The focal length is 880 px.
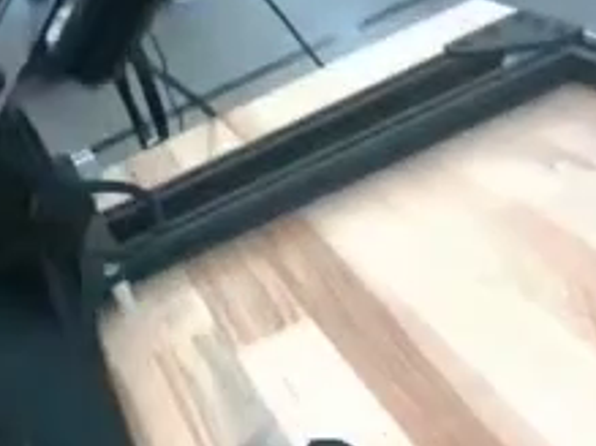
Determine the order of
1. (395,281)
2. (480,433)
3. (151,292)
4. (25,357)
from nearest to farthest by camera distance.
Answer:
(25,357)
(480,433)
(395,281)
(151,292)

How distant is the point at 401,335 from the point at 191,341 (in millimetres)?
112

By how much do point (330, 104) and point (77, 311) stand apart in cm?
48.8

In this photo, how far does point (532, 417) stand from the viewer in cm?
38.6

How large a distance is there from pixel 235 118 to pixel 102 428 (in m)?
0.555

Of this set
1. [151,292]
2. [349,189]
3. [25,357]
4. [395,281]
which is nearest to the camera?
[25,357]

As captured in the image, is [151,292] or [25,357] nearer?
[25,357]

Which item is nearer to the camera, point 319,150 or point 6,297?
point 6,297

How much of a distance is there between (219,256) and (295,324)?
9.4 cm

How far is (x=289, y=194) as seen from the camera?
57.1cm

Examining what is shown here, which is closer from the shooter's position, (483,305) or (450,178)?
(483,305)

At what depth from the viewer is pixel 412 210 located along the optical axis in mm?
536

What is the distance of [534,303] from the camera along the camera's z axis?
0.444m

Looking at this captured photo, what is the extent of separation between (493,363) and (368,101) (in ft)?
0.841

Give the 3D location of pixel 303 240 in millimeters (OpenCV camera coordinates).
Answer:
(1, 11, 538)

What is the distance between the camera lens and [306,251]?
52.9 centimetres

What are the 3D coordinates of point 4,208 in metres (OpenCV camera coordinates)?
(-0.055, -0.003, 0.161)

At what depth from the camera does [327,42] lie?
9.843ft

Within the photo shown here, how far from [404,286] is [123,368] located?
0.154m

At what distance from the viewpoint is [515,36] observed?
639 millimetres

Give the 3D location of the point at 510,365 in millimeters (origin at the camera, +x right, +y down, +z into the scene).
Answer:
(89, 63, 413)

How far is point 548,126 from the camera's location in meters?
0.575

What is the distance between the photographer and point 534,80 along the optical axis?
60.7cm
